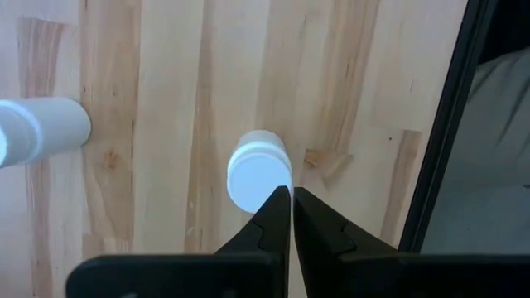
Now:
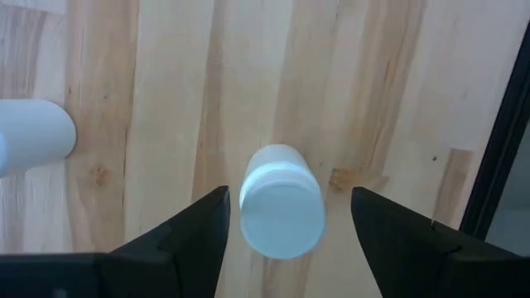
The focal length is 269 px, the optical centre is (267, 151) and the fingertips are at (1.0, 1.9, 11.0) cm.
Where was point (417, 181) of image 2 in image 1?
[377, 158]
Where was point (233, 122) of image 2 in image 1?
[222, 113]
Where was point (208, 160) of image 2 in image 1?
[202, 144]
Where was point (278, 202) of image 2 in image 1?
[256, 170]
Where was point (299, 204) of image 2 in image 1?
[271, 171]
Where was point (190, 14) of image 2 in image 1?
[184, 24]
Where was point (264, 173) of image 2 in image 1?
[246, 149]
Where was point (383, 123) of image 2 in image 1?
[346, 111]
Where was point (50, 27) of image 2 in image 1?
[67, 37]
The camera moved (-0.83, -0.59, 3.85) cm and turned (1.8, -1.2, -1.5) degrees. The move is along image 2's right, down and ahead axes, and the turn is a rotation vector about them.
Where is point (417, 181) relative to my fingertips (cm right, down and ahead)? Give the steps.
Match in image 1: (377, 158)
Lens distortion: small
Corrected for the turn = (377, 158) rotated by (-1.8, 1.2, 1.5) degrees = (383, 170)
Shift in x = 383 − 417 = -34 px
Pixels from centre = 383 − 267 = 116 px
Depth = (focal length × move right − pixels from centre × move ahead) ÷ shift = (269 × (-0.83) − 116 × 3.85) ÷ (-34) = (-223.27 − 446.6) ÷ (-34) = -669.87 ÷ (-34) = 19.7 cm
Right of the camera = (x − centre x) × depth ÷ focal length = (417 − 267) × 19.7 ÷ 269 = 11.0 cm
Down from the camera = (y − centre y) × depth ÷ focal length = (181 − 151) × 19.7 ÷ 269 = 2.2 cm
From the fingertips = (right, down, depth) − fingertips = (11.0, 2.2, 19.7) − (1.0, 1.9, 11.0) = (10.0, 0.3, 8.7) cm
Would closing now pinch that exact spot? no
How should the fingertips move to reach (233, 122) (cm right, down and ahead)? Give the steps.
Match in image 1: (222, 113)
Lens distortion: small
Corrected for the turn = (222, 113) rotated by (-1.8, 1.2, 1.5) degrees = (229, 121)
Shift in x = 229 − 233 = -4 px, too small to triangulate
Estimated depth ≈ 18.0 cm
Right of the camera = (x − centre x) × depth ÷ focal length = (233 − 267) × 18.0 ÷ 269 = -2.3 cm
Down from the camera = (y − centre y) × depth ÷ focal length = (122 − 151) × 18.0 ÷ 269 = -1.9 cm
From the fingertips = (right, down, depth) − fingertips = (-2.3, -1.9, 18.0) − (1.0, 1.9, 11.0) = (-3.3, -3.8, 7.0) cm
Would closing now pinch that exact spot? no
